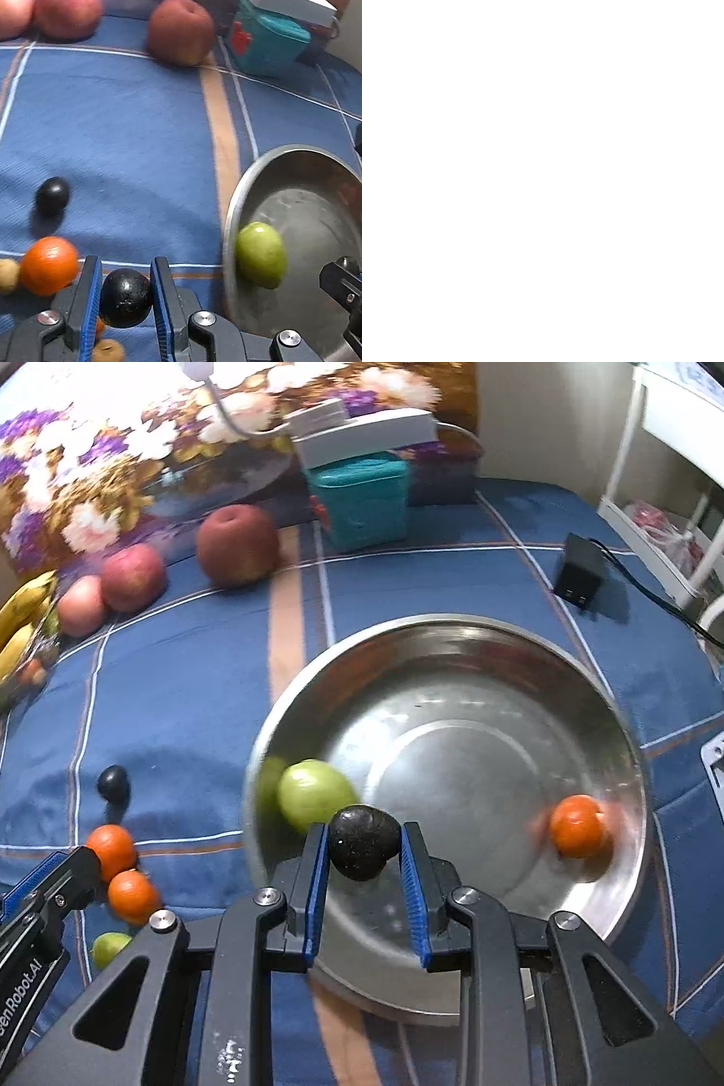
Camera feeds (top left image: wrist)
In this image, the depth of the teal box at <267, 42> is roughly 29 cm.
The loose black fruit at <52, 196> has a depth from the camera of 17 cm.
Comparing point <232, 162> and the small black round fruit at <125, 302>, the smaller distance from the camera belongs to the small black round fruit at <125, 302>.
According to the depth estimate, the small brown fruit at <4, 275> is 14 cm from the camera.
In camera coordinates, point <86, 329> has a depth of 7 cm.
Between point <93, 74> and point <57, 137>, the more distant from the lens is point <93, 74>.
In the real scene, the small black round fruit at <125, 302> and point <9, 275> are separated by 9 cm, point to point.
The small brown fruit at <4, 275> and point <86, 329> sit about 11 cm from each other.
